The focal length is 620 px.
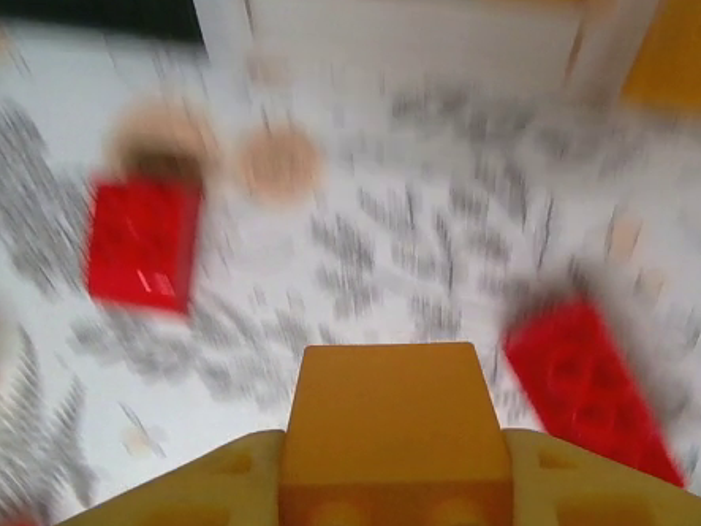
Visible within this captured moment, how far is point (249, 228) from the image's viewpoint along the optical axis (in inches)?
8.65

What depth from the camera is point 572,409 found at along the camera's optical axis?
18.9 cm

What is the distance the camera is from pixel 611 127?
198 millimetres

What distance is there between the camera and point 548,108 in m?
0.200

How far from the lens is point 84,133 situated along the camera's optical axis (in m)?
0.225

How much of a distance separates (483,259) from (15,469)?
19.3 centimetres

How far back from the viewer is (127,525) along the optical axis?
6.9cm

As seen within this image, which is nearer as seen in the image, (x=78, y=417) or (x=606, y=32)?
(x=606, y=32)

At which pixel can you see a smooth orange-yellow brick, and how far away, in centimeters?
(396, 436), 8.9 centimeters

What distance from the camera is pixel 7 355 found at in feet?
0.785

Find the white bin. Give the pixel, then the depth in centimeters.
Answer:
(412,16), 16.2 centimeters

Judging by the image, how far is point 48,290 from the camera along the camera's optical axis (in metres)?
0.234

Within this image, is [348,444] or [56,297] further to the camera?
[56,297]

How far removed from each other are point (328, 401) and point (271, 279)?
126 mm

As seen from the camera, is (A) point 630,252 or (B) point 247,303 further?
(B) point 247,303

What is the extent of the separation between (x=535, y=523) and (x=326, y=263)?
155 mm

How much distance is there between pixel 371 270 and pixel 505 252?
0.046m

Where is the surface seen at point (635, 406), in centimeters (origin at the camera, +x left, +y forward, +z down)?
(-8.7, 18.5, 4.3)

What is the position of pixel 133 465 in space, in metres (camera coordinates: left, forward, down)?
(0.080, 0.237, 0.074)
